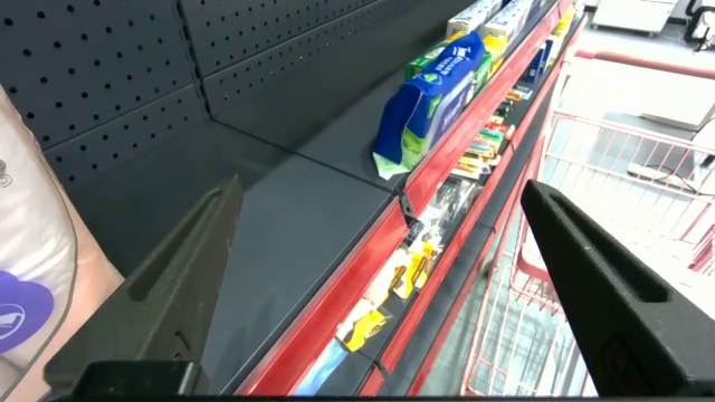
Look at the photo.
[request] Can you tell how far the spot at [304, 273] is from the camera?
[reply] Approximately 12.8 inches.
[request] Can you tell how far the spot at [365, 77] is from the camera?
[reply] Approximately 24.0 inches.
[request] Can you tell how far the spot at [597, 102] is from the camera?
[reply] Approximately 92.1 inches.
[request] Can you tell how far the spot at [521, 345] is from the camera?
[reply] Approximately 48.6 inches.
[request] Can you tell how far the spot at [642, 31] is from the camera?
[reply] Approximately 127.8 inches.
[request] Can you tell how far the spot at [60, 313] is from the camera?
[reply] Approximately 9.5 inches.
